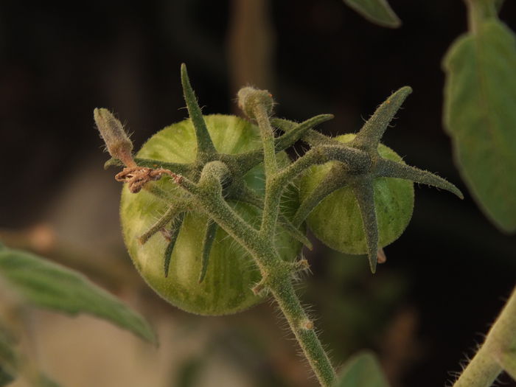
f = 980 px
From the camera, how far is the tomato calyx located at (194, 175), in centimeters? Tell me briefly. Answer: Close to 14.3 cm.
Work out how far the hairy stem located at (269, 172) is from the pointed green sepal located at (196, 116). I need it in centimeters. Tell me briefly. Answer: Around 1.3 cm.
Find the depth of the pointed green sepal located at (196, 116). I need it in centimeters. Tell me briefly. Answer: Approximately 13.7 cm.
